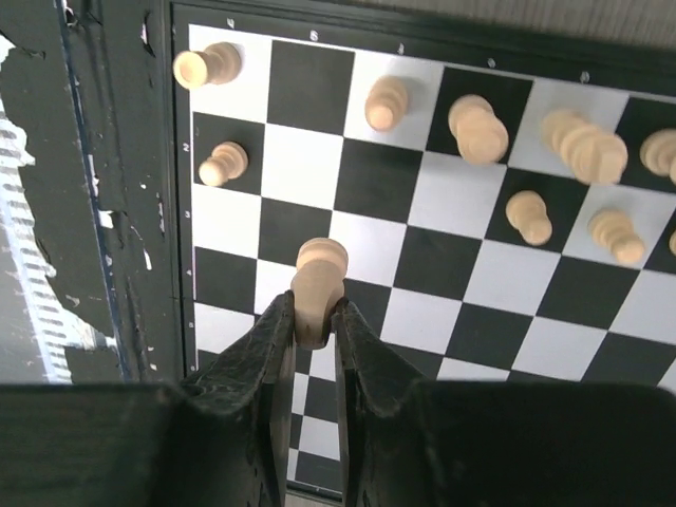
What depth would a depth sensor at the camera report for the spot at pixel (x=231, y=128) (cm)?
The spot at pixel (x=231, y=128) sits about 20.7 cm away.
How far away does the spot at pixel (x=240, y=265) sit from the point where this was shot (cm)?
It's roughly 24.2 cm from the lens.
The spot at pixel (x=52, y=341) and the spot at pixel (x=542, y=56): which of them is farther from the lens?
The spot at pixel (x=52, y=341) lies farther out.
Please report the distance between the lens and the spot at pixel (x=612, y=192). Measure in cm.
Looks like 19.4 cm.
